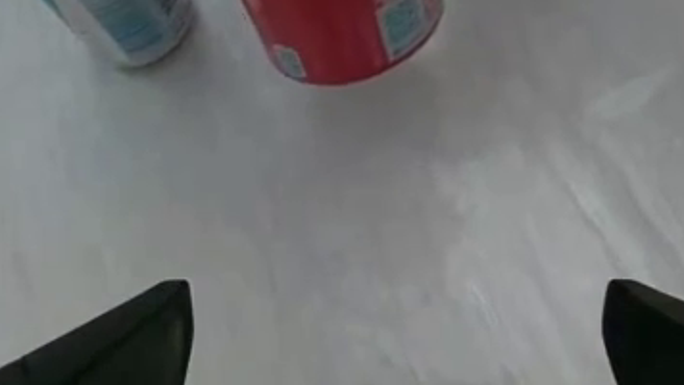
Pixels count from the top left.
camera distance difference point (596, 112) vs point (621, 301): 5.5 inches
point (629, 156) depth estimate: 9.2 inches
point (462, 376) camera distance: 8.6 inches
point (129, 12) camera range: 9.9 inches
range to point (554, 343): 8.5 inches
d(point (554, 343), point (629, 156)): 3.0 inches
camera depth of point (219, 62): 11.1 inches
